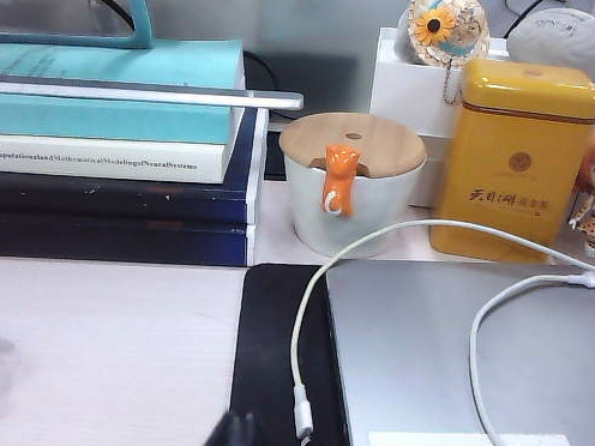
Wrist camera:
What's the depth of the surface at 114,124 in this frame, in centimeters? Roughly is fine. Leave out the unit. 37
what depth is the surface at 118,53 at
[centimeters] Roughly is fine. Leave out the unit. 46
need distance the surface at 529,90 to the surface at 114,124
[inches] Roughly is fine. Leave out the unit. 11
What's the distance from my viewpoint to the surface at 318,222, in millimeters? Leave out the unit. 381
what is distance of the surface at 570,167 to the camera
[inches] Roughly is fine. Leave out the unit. 14
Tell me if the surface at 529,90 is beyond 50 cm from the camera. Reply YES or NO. NO
